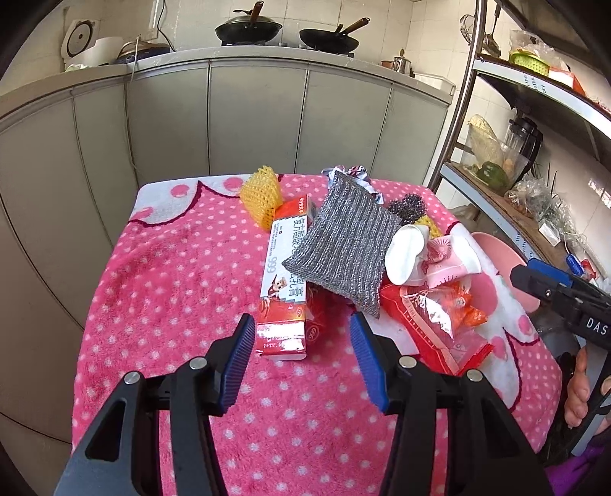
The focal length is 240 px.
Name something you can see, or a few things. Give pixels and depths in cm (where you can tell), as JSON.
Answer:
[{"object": "pink polka-dot cloth", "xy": [172, 275], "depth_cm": 20.1}, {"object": "silver mesh cloth", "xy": [344, 248]}]

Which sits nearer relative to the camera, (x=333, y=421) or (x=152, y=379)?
(x=152, y=379)

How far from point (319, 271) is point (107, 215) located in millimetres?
887

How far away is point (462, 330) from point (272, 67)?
0.997 meters

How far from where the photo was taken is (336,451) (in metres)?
0.115

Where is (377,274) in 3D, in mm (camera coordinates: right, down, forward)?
(66, 14, 202)

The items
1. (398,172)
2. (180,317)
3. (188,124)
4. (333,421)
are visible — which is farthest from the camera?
(398,172)

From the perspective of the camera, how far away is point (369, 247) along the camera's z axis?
0.697 ft

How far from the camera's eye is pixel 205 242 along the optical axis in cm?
24.0

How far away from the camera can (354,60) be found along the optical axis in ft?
2.260

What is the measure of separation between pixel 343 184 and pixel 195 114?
0.880 m

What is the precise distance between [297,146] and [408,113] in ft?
1.901

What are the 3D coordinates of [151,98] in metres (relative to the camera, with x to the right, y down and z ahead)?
(-0.615, -0.655, 0.633)

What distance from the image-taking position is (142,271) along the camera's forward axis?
195 millimetres

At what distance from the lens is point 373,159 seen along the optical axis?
3.513 ft

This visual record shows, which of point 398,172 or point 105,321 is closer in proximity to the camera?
point 105,321

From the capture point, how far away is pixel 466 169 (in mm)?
541

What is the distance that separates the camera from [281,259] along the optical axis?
198 mm
